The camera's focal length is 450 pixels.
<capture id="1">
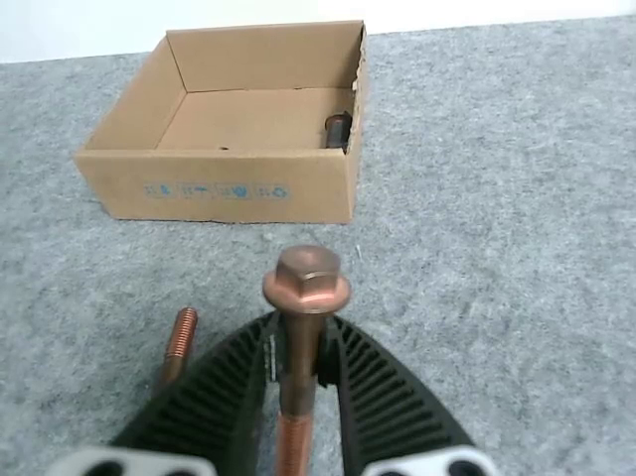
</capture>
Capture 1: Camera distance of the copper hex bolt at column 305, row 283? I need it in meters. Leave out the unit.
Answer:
0.108
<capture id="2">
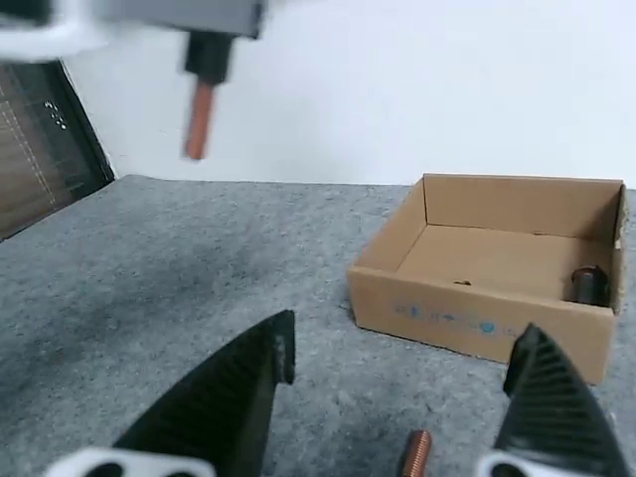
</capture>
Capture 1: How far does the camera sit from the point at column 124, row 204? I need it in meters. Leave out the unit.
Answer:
0.268
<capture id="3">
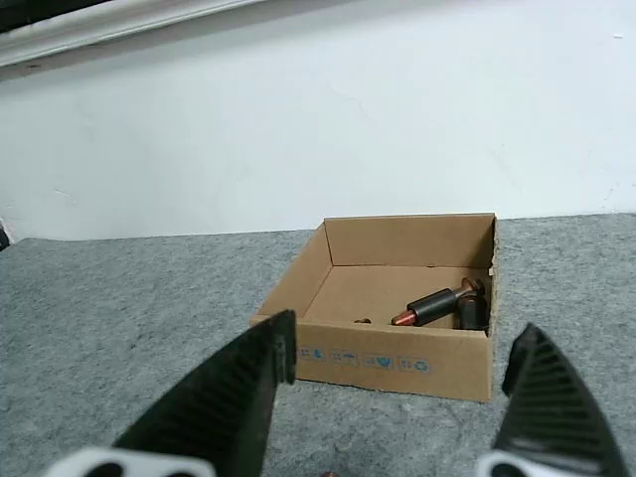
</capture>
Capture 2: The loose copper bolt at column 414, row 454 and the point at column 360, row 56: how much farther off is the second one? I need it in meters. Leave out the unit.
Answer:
0.225
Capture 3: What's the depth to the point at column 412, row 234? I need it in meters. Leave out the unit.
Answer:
0.391
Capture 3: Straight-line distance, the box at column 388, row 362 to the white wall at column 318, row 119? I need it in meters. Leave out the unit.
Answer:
0.275
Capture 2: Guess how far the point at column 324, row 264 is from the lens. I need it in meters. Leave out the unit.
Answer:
0.397
